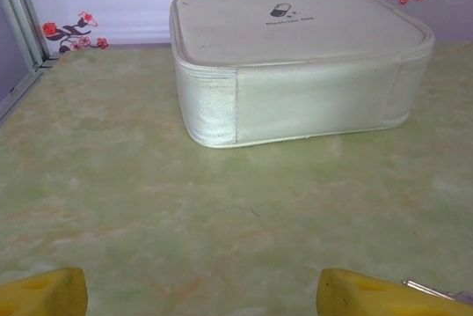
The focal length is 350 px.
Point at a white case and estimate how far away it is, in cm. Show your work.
Location: (294, 69)
Edges: (176, 73), (432, 48)
Size in the image = √((432 - 176)² + (73 - 48)²) = 257 px
Actual size ≈ 24.4 cm
Depth = focal length × actual size / size in the image = 350 × 24.4 / 257 = 33.2 cm
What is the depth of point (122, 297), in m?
0.248
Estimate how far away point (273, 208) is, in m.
0.300
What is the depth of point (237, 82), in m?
0.314
